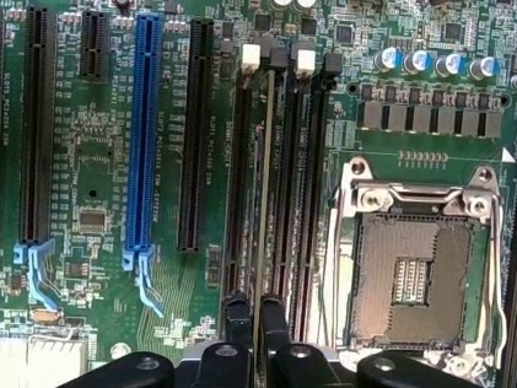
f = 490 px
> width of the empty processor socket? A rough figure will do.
49mm.
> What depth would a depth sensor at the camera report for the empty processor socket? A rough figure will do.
205mm.
